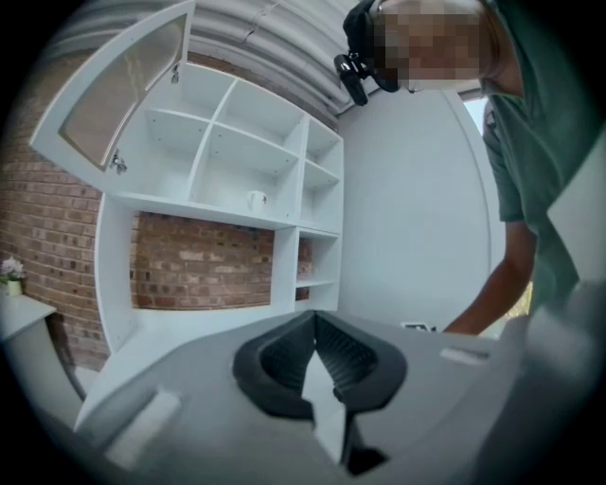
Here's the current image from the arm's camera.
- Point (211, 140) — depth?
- 0.449 m
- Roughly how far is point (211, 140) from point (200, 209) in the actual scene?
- 0.319 m
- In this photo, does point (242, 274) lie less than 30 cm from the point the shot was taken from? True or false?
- false
